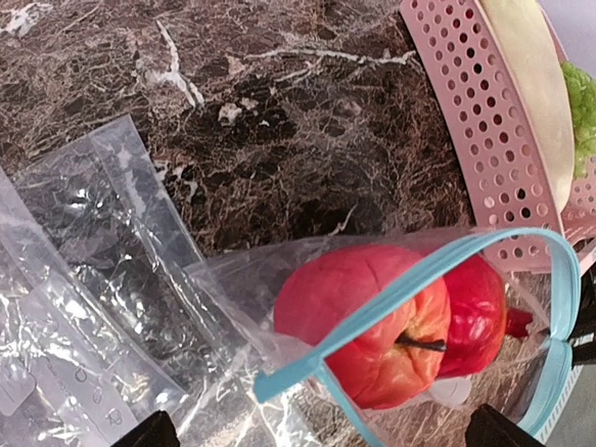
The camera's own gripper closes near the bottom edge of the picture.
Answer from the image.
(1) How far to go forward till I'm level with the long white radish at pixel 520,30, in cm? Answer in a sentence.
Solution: The approach depth from the fingertips to the long white radish at pixel 520,30 is about 18.4 centimetres.
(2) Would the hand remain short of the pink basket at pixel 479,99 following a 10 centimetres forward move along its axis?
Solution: yes
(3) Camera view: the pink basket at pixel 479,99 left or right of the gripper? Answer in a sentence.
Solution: For alignment with the pink basket at pixel 479,99, the direction of travel is right.
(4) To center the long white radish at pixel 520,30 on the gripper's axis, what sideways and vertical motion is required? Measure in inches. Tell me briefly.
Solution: Go 5.9 inches right and 6.1 inches up.
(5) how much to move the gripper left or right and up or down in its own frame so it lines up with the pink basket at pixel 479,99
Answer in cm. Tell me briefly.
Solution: Move 12.6 centimetres right and 9.6 centimetres up.
